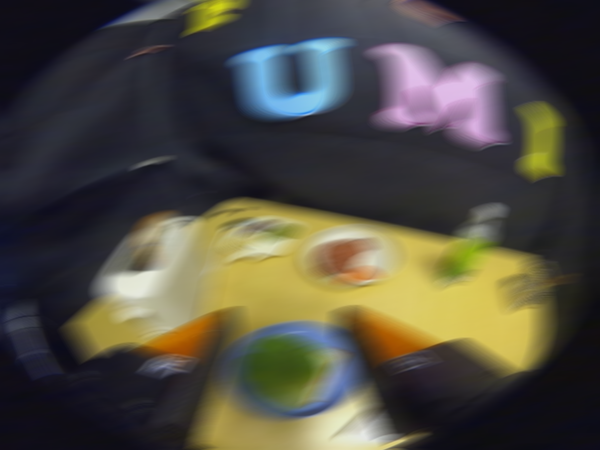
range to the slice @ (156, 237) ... 11 inches.
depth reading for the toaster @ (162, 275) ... 9 inches.
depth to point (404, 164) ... 20 inches.
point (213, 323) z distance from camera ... 4 inches.
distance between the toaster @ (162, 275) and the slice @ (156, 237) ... 3 inches.
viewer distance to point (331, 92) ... 18 inches.
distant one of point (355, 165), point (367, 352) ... Point (355, 165).
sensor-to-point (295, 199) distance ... 28 inches.
